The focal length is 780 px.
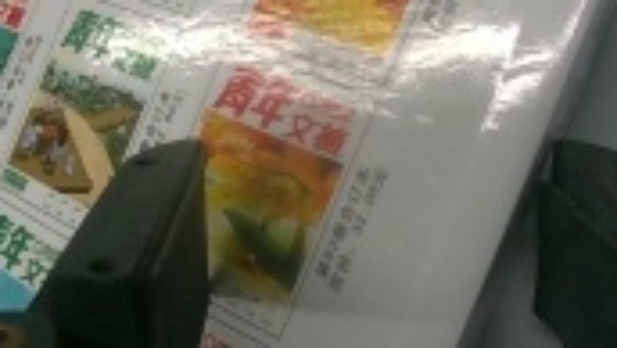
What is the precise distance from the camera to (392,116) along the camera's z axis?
0.306 ft

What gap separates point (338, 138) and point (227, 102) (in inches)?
0.69

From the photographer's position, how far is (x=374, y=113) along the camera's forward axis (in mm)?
94

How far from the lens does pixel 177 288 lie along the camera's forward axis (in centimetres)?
8.0

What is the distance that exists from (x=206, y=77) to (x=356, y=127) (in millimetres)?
25

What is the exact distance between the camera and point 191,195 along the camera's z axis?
86mm

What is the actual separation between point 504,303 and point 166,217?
60 mm

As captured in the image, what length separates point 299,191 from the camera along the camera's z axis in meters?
0.097

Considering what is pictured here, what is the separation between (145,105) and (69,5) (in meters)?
0.026

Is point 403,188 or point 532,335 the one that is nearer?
point 403,188

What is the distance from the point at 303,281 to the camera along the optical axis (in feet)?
0.314

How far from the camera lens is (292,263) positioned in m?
0.097

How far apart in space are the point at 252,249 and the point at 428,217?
2.3 cm

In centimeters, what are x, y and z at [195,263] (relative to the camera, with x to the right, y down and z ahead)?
(-1.2, 1.0, 8.7)

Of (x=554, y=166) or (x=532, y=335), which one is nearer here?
(x=554, y=166)

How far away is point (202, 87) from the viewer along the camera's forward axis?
10.7 centimetres

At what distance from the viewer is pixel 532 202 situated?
94mm

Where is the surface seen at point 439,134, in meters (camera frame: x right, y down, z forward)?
(0.015, -0.005, 0.091)

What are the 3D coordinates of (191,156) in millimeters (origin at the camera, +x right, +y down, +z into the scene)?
(-14, -2, 92)

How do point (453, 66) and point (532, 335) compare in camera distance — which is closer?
point (453, 66)
